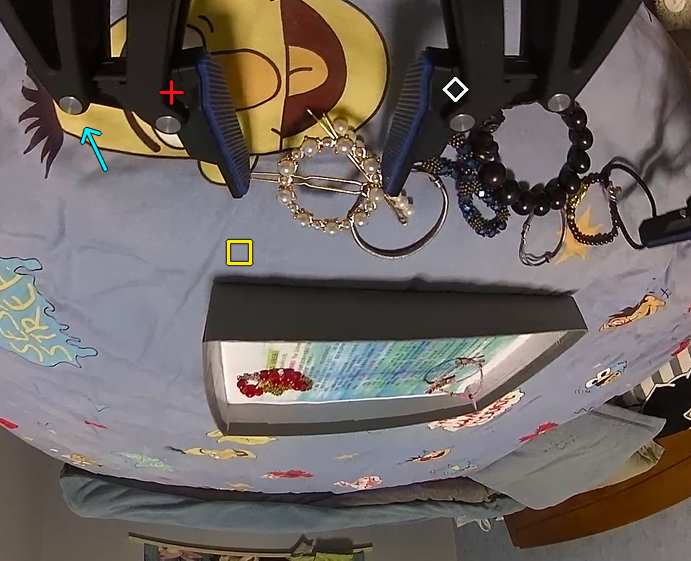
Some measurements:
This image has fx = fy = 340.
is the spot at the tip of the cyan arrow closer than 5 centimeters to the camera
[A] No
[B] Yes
[A] No
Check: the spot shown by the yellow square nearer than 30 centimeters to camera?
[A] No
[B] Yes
[B] Yes
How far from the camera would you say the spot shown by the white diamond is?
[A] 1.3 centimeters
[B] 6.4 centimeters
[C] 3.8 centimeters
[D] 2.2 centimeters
[B] 6.4 centimeters
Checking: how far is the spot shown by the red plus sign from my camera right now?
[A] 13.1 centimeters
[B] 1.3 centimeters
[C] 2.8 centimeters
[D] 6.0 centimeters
[D] 6.0 centimeters
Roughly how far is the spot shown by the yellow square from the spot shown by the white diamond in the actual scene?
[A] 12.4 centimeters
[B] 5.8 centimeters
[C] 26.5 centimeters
[A] 12.4 centimeters
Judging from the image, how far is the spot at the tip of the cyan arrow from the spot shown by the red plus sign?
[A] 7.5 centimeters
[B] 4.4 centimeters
[A] 7.5 centimeters
